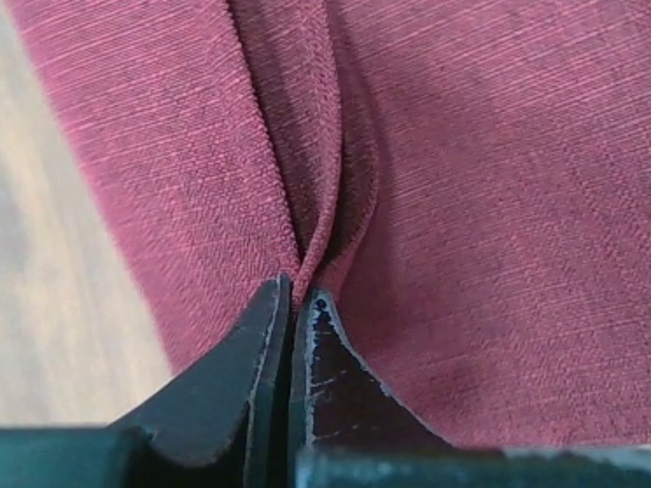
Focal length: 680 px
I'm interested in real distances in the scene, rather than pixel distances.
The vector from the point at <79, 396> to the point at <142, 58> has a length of 4.5in.
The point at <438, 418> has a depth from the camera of 5.9in.
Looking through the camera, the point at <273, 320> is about 4.7in away.
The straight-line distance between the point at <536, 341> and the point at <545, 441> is 0.9in.
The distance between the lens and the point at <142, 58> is 5.9in.
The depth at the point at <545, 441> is 5.7in.
